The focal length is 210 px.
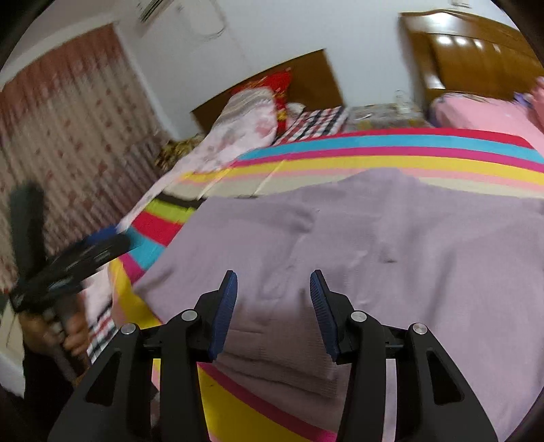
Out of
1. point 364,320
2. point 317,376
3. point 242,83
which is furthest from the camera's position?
point 242,83

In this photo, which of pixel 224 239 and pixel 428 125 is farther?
pixel 428 125

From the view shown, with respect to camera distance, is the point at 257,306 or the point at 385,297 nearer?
the point at 385,297

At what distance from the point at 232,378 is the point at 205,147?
1549 mm

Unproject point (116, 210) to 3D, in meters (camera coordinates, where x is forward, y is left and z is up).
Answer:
(1.653, 1.553, 0.138)

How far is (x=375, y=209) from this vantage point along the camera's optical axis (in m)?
0.209

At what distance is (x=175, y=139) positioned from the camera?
7.290 ft

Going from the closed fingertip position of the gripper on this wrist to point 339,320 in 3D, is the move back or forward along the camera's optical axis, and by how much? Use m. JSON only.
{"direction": "back", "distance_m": 0.053}

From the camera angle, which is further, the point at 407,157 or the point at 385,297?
the point at 407,157

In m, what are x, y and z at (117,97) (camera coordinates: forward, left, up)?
(1.450, 1.653, 1.339)

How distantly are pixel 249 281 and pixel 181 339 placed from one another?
0.144 m

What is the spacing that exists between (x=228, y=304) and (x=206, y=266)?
16.3 centimetres

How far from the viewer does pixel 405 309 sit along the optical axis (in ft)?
0.403

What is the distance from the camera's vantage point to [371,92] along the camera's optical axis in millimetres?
1105

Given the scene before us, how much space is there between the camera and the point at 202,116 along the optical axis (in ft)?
6.093

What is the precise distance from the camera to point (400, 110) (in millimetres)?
901

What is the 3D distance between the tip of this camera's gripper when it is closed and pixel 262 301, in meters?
0.062

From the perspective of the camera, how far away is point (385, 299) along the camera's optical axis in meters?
0.138

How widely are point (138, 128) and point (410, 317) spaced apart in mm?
2514

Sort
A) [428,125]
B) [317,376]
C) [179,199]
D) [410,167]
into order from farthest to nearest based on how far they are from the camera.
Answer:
[428,125] → [179,199] → [410,167] → [317,376]

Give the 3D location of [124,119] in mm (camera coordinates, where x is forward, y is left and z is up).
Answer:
(1587, 1571, 1096)

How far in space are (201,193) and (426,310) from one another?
1.574ft

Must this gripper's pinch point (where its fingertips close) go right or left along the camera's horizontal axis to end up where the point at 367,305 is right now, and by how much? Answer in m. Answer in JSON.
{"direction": "right", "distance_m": 0.071}

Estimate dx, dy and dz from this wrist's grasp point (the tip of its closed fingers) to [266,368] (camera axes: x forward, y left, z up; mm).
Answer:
(7, 7, -75)

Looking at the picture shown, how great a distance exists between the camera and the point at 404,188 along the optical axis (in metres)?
0.210

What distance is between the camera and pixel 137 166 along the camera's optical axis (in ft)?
5.914

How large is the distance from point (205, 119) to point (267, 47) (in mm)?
992
